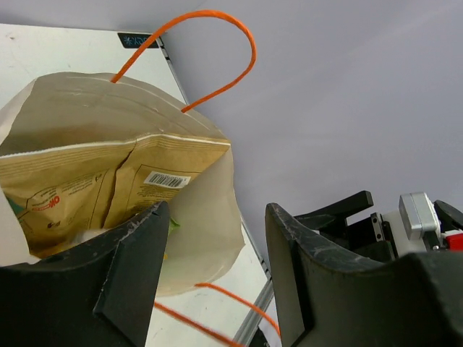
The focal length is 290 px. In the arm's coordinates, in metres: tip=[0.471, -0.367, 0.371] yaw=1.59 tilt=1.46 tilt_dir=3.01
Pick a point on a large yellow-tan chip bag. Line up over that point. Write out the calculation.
Large yellow-tan chip bag: pixel (109, 184)
Where the gripper would land: (0, 275)
Gap right in the picture ≈ 0.006 m
Gap up in the picture ≈ 0.059 m
Picture right, in the arm's axes = (cos(yaw), sin(yaw)) = (cos(1.59), sin(1.59)) = (-0.019, 1.000)
Picture up, in the arm's axes = (-sin(yaw), cos(yaw)) = (-1.000, -0.019)
Move = gap right * picture right + gap up * picture up = 0.006 * (-0.019, 1.000) + 0.059 * (-1.000, -0.019) = (-0.059, 0.005) m
Goal = tip + move = (0.471, -0.367) + (-0.059, 0.005) = (0.412, -0.362) m
Length of the move = sqrt((-0.059)^2 + 0.005^2) = 0.059 m
Lined up already (within 0.02 m)? 0.059 >= 0.02, so no
